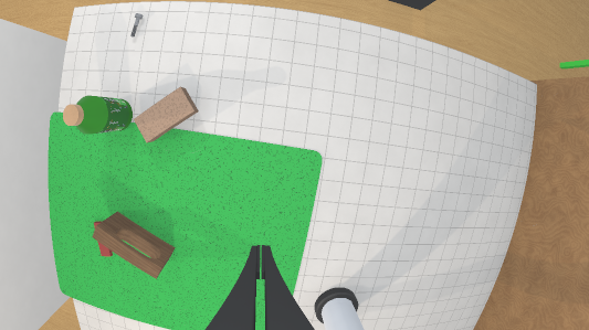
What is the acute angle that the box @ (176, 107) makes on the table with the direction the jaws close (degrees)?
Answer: 31°
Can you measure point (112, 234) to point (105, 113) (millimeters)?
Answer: 203 millimetres
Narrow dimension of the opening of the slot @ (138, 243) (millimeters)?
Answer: 41 millimetres
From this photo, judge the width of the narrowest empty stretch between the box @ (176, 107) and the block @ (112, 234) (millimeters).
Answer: 160 millimetres
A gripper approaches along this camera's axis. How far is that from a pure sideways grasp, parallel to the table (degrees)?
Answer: 79°
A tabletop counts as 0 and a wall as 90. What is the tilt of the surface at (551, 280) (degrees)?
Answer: 90°
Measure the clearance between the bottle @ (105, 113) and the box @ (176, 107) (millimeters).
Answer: 18 millimetres
